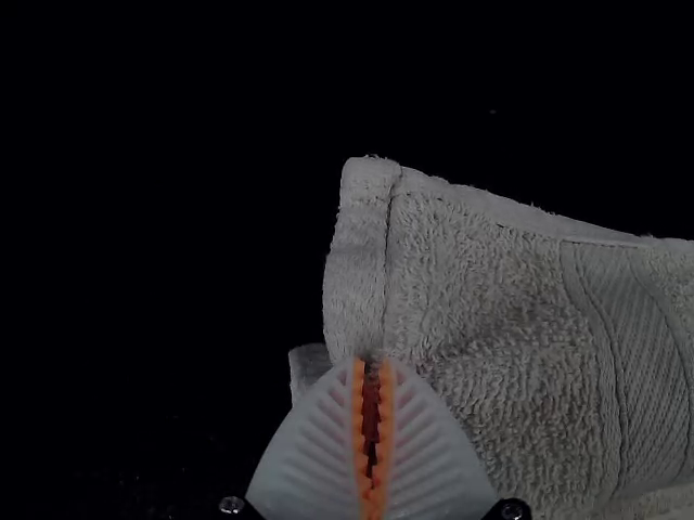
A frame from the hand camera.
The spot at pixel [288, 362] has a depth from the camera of 8 inches.
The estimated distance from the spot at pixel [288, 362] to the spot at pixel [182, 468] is 2 inches.
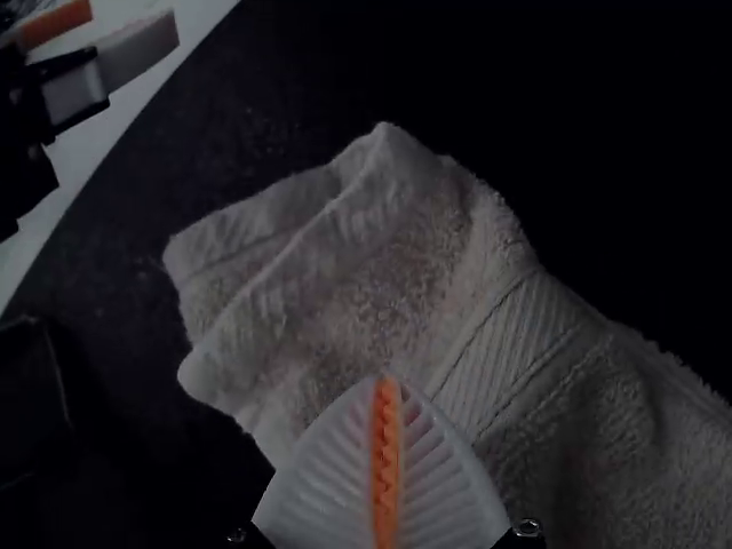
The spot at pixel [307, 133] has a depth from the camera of 11 inches.
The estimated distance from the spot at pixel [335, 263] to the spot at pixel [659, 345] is 4 inches.
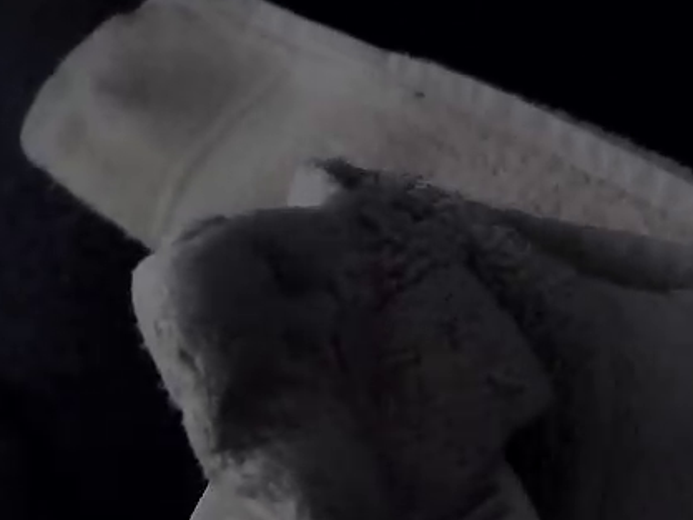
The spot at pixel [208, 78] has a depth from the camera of 11 inches.
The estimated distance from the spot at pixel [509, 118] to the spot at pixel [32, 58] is 10 inches.
